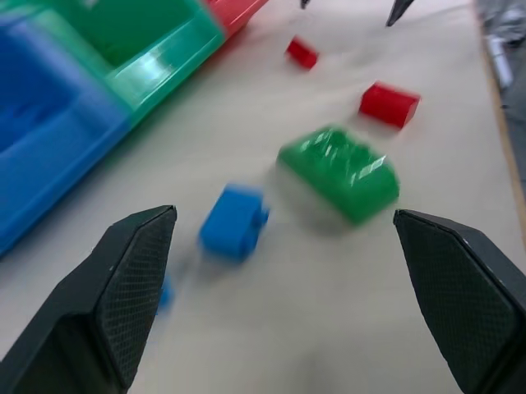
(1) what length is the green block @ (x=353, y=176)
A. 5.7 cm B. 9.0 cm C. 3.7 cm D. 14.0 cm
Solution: A
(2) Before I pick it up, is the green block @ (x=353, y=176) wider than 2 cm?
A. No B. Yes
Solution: B
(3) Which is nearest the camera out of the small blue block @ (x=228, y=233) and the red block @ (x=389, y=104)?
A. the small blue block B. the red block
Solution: A
